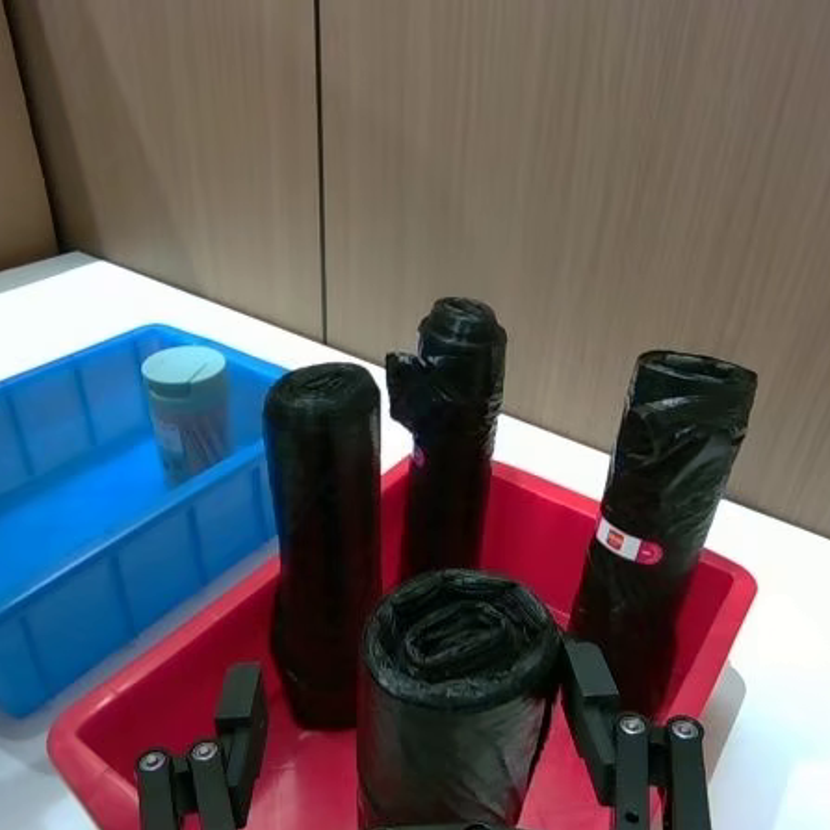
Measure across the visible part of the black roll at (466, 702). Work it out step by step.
Real span ≈ 4.6 cm
Edges: (362, 695), (553, 708)
Span in the image = √((553 - 362)² + (708 - 695)²) = 191 px
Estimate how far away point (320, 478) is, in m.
0.252
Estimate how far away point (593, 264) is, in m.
0.475
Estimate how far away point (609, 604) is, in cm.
30.8
